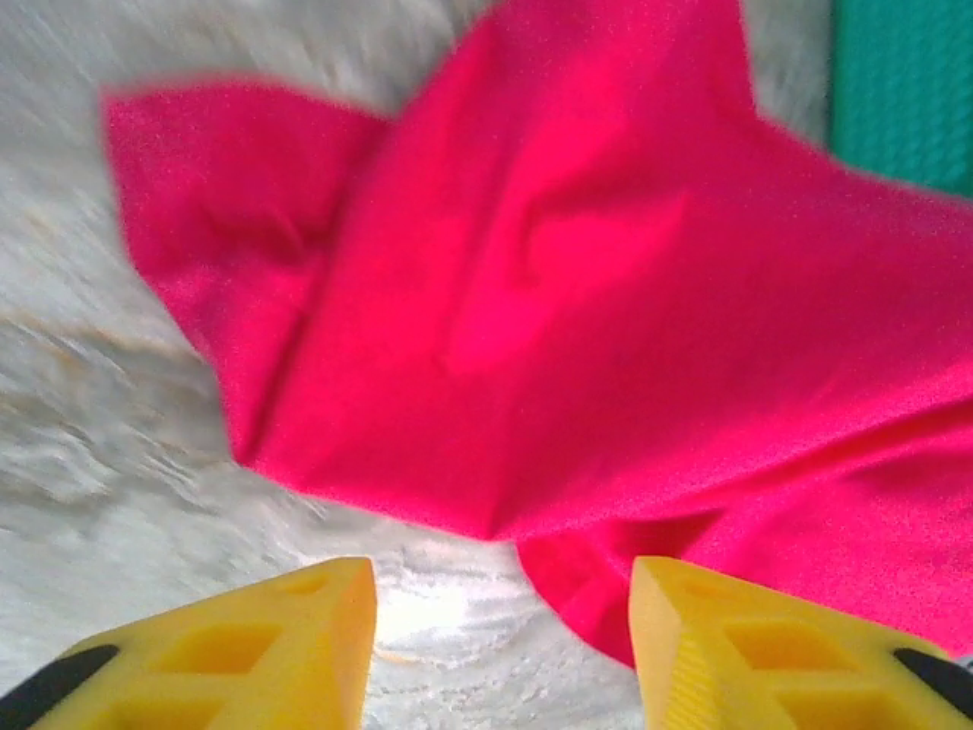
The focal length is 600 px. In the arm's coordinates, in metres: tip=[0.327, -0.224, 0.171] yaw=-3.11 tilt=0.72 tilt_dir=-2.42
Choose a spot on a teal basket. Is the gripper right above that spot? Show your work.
Teal basket: at (903, 52)
Spot straight below the gripper: (287, 466)
Error right in the picture: about 0.360 m
Error up in the picture: about 0.223 m
Picture right, in the arm's axes = (cos(yaw), sin(yaw)) = (cos(-3.11), sin(-3.11)) = (-1.000, -0.032)
Picture up, in the arm's axes = (-sin(yaw), cos(yaw)) = (0.032, -1.000)
Move = error right * picture right + error up * picture up = 0.360 * (-1.000, -0.032) + 0.223 * (0.032, -1.000) = (-0.353, -0.235) m
Target = tip + move = (0.327, -0.224) + (-0.353, -0.235) = (-0.026, -0.459) m
Distance to move = sqrt((-0.353)^2 + (-0.235)^2) = 0.424 m
Lined up (within 0.02 m)? 0.424 >= 0.02, so no
